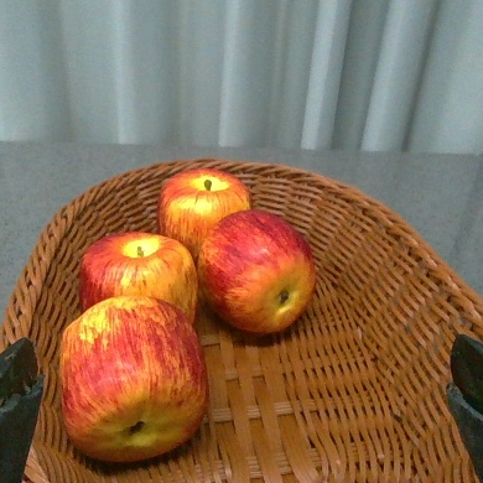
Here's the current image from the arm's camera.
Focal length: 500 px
what depth is the apples near (131, 375) at
(A) 19.7 centimetres
(B) 9.2 centimetres
-> (A)
need to line up on the apples near (131, 375), how much each way
(A) 3.2 centimetres left / 7.6 centimetres up
(B) 3.2 centimetres right / 7.6 centimetres up
(C) 3.2 centimetres left / 7.6 centimetres down
(D) 3.2 centimetres right / 7.6 centimetres down
-> (C)
